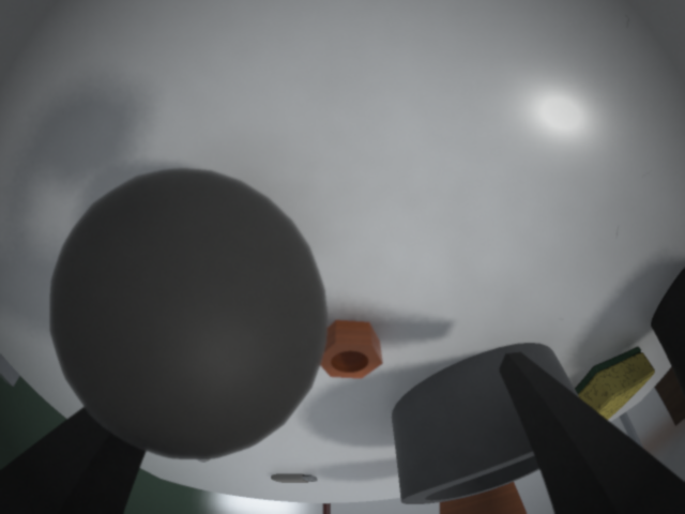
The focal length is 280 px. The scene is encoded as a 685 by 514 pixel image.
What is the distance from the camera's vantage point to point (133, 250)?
0.083ft

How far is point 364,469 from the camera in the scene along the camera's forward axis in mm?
197

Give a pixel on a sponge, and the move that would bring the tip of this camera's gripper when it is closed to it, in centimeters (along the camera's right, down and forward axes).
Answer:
(614, 381), offset (18.3, 5.0, 3.2)

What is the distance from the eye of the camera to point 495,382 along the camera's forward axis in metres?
0.090

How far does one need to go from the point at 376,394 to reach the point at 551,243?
9.6 cm

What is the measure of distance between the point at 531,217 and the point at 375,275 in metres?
0.051

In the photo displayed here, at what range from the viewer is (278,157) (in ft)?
0.202

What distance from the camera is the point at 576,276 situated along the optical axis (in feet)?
0.272

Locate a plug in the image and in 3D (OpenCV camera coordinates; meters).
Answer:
[293, 478], at (-0.046, 0.208, 0.203)

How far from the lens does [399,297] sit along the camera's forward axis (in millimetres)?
85

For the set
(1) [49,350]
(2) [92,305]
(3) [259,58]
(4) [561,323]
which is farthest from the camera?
(1) [49,350]

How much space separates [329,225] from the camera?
0.234 ft

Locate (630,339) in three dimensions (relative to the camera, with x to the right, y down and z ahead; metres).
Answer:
(0.208, 0.060, 0.117)

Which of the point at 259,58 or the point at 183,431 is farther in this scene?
the point at 259,58

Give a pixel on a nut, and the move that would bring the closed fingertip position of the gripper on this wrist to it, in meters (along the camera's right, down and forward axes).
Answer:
(351, 341), offset (0.003, -0.008, 0.005)

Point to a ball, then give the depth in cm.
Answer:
[187, 314], 2.6 cm

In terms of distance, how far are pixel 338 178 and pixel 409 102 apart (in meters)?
0.025

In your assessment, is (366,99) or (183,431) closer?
(183,431)

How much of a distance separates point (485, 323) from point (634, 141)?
9.0 centimetres

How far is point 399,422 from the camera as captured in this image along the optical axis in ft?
0.371

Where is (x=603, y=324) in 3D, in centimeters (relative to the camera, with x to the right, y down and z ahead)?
(14.2, 3.7, 10.2)
